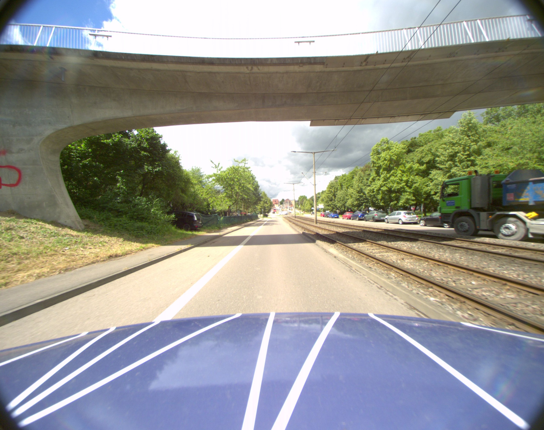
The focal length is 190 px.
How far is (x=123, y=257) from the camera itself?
7237 millimetres

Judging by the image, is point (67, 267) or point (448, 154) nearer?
point (67, 267)

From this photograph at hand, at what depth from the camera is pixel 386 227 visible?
15.7m

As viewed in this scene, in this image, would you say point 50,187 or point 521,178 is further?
point 50,187

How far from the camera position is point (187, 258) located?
310 inches

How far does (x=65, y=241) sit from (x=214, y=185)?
20337mm

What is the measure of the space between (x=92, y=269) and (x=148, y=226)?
7.39m

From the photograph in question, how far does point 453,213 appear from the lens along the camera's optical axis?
10141 millimetres

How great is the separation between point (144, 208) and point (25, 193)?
17.1 ft

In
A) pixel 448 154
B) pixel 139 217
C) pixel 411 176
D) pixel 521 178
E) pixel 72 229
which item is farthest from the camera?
pixel 411 176

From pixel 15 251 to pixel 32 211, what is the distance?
420 centimetres

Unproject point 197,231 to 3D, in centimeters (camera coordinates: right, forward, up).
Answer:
(-672, 1702, -125)

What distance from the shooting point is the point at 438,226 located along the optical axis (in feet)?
53.6

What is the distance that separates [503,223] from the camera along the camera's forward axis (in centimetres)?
813

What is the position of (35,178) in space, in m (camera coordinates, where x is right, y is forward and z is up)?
(-10.64, 8.58, 1.73)

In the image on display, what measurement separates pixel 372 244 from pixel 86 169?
1815 centimetres

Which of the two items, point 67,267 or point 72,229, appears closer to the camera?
point 67,267

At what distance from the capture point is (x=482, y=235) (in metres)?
8.91

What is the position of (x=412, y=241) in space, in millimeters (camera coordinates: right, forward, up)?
(6741, 9258, -1189)

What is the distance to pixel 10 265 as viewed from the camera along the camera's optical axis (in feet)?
17.0

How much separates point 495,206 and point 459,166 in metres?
12.7

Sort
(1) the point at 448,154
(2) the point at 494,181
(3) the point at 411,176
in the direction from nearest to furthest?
(2) the point at 494,181 → (1) the point at 448,154 → (3) the point at 411,176

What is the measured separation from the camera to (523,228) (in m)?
7.51
